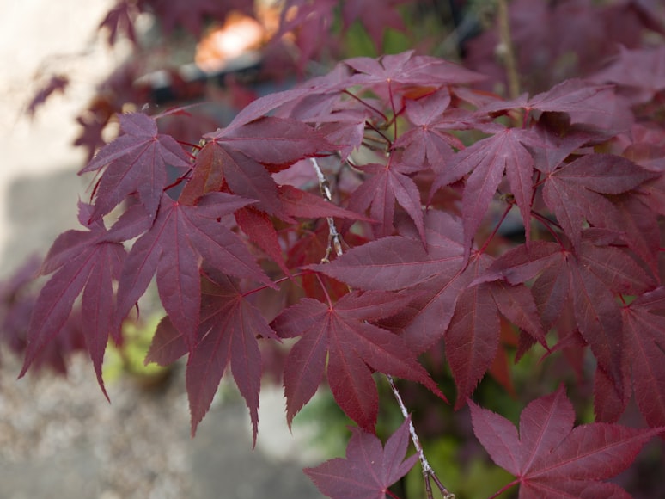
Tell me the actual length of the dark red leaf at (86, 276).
~8.3cm
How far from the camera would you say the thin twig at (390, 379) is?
~41.4cm
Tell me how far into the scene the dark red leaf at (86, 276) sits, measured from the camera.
~41.5cm
